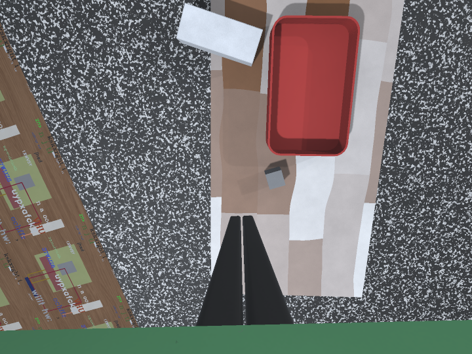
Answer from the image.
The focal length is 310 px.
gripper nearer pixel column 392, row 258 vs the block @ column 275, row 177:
The block @ column 275, row 177
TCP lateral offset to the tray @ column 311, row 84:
Right 92 millimeters
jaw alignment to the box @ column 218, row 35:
Left 24 millimeters; up 120 millimeters
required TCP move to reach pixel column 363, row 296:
Right 193 millimeters; down 247 millimeters; forward 269 millimeters
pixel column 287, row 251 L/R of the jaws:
Right
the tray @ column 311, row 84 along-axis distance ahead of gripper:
275 millimeters
